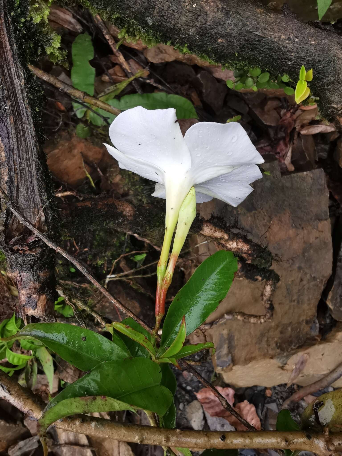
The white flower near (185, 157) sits 0.222 m from the camera.
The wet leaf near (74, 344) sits 0.217 m from the camera.
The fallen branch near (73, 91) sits 0.300 m from the camera.
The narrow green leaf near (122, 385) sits 0.203 m from the camera.
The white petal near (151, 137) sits 0.218 m from the camera.
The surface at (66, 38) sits 0.325 m from the camera.
